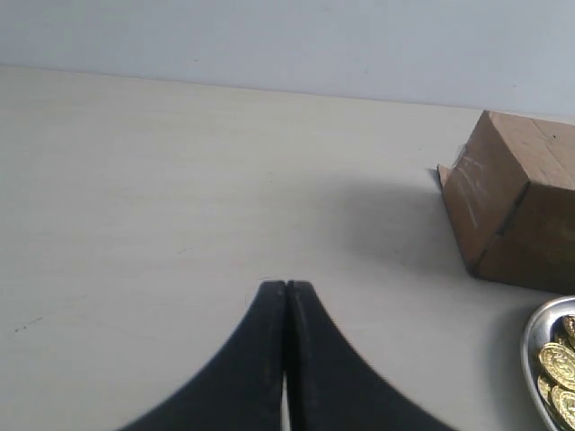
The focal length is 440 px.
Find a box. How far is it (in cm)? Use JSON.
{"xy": [509, 183], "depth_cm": 36.0}
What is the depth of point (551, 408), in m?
0.291
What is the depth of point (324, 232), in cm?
42.2
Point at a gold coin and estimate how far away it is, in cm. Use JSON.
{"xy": [555, 358], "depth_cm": 32.1}
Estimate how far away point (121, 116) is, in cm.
55.2
